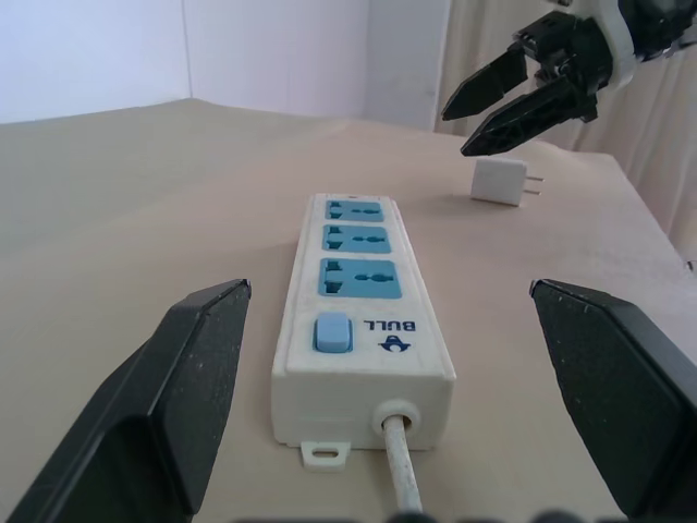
Which is closer: the point at (142, 361), the point at (326, 376)?
(1) the point at (142, 361)
(2) the point at (326, 376)
Answer: (1) the point at (142, 361)
Any idea how far the point at (142, 361) is from the point at (426, 195)?
(1) 203 millimeters
(2) 358 millimeters
Answer: (2) 358 millimeters
How much further away from here is the point at (365, 401) than the point at (694, 379)?
(1) 175 millimeters
(2) 113 millimeters
(3) 273 millimeters
(4) 72 millimeters
Answer: (4) 72 millimeters
What depth does the camera see the point at (426, 195) at?
(1) 604 millimeters
(2) 399 millimeters
(3) 263 millimeters
(4) 174 millimeters
Answer: (2) 399 millimeters
How far is the point at (326, 376) from the point at (652, 16)?
(1) 296 millimeters
(2) 150 millimeters
Answer: (1) 296 millimeters
Need depth of the point at (652, 16) from the camera.
(1) 259 millimeters
(2) 87 millimeters
(3) 51 millimeters
(4) 151 millimeters
Answer: (1) 259 millimeters
